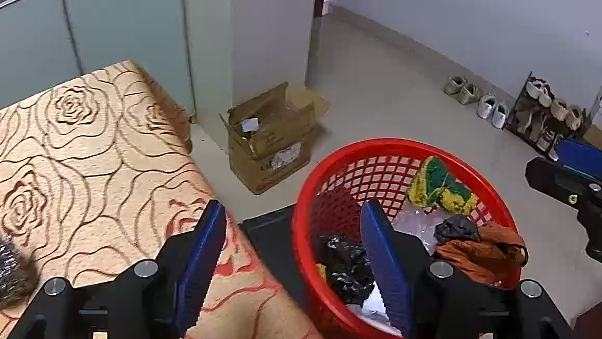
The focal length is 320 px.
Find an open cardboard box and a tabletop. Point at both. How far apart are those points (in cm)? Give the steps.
Open cardboard box: pixel (271, 137), depth: about 94.2 cm
Tabletop: pixel (94, 158), depth: about 25.2 cm
Gap across the image: about 12.1 cm
Depth gap = 94.2 - 25.2 = 69.0 cm
Straight-line distance = sqrt(gap across the image^2 + depth gap^2) = sqrt(12.1^2 + 69.0^2) = 70.1 cm
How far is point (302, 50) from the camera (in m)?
1.070
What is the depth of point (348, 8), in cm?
219.9
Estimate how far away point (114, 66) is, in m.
0.362
